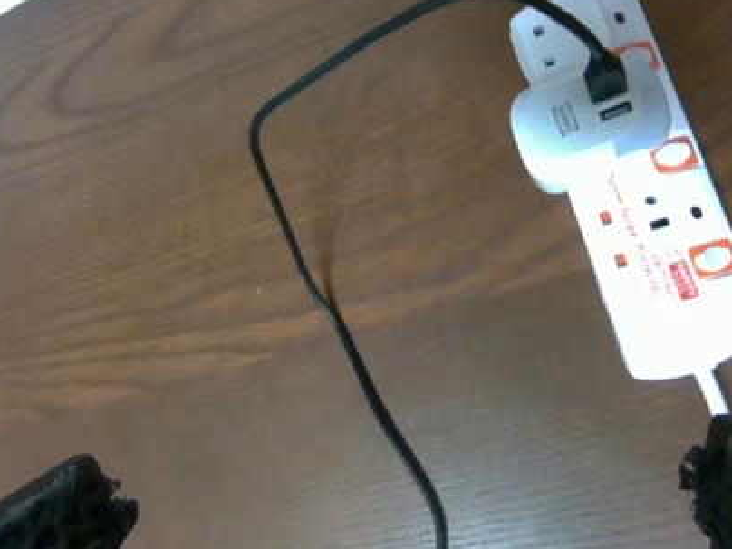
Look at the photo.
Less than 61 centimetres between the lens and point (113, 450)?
yep
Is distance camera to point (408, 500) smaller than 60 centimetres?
yep
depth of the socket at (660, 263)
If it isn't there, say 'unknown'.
approximately 27.5 centimetres
